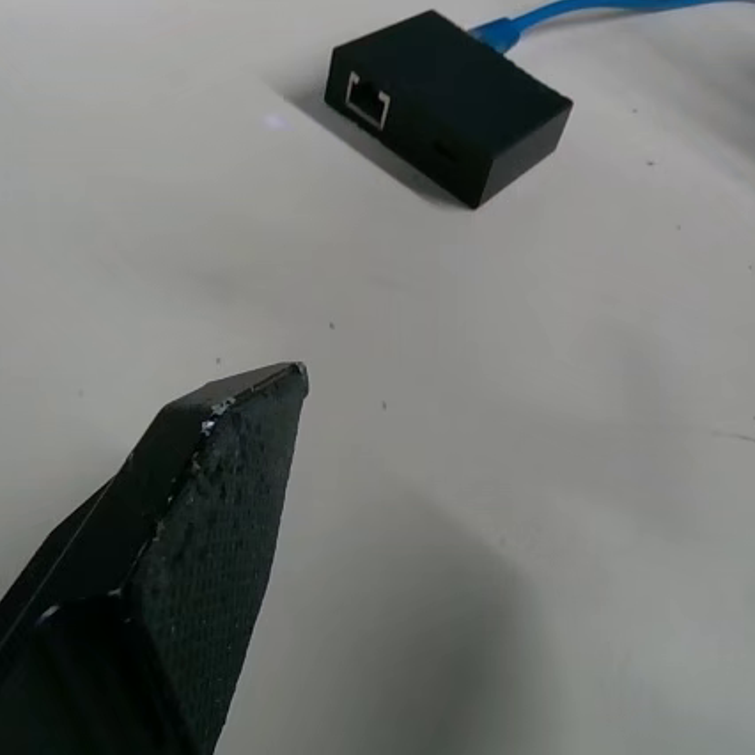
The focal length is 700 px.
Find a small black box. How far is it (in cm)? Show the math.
Pixel: (449, 103)
Opposite edges: (359, 39), (534, 163)
Size in pixels = √((534 − 359)² + (163 − 39)²) = 214 px
Physical size ≈ 5.9 cm
Distance = focal length × physical size ÷ size in pixels = 700 × 5.9 ÷ 214 = 19.3 cm
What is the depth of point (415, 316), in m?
0.157
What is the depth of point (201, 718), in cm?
6.6
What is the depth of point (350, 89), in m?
0.189
